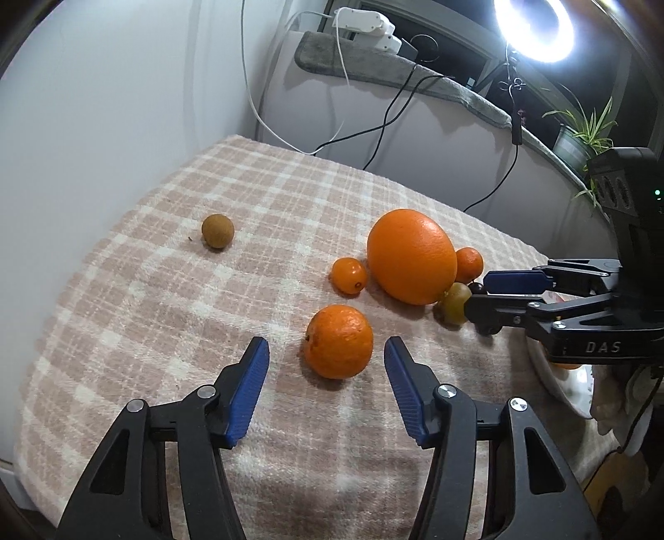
Operator: Find the distance between the grey ledge at (372, 66) and the camera. Answer in mm.
Robot: About 332 mm.
Operator: Between the checked cloth at (166, 291) and the grey ledge at (372, 66), what's the distance? Answer in mm.
Robot: About 462 mm.
Operator: Quick one: depth of the lone brown fruit at (218, 230)? Answer in mm.
Robot: About 170 mm.
Operator: How far off is the checked cloth at (166, 291) from whoever took this picture? Answer in mm.
Robot: About 141 mm.
Operator: How much farther into the scene does the point at (224, 139) lie than the point at (113, 239)? Answer in mm.
Robot: About 151 mm.
Operator: Estimate the distance that separates the point at (430, 149) and the mandarin at (338, 340). Answer in mm.
Robot: About 472 mm.
Operator: Find the depth of the point at (249, 394). Answer in mm.
Robot: About 85 mm.
